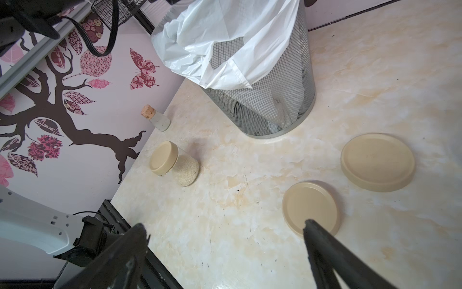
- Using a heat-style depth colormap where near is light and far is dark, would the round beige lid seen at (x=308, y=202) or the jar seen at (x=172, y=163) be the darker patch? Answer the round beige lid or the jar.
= the jar
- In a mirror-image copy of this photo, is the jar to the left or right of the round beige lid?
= right
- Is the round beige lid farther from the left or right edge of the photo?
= left
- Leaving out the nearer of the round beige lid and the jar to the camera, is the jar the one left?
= yes
